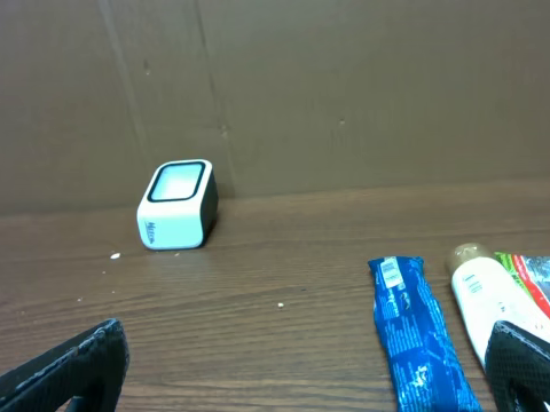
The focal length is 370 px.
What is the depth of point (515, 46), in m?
0.523
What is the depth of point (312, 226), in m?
0.533
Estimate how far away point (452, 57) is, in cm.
53.6
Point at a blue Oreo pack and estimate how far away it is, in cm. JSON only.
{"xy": [429, 381], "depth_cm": 25.0}
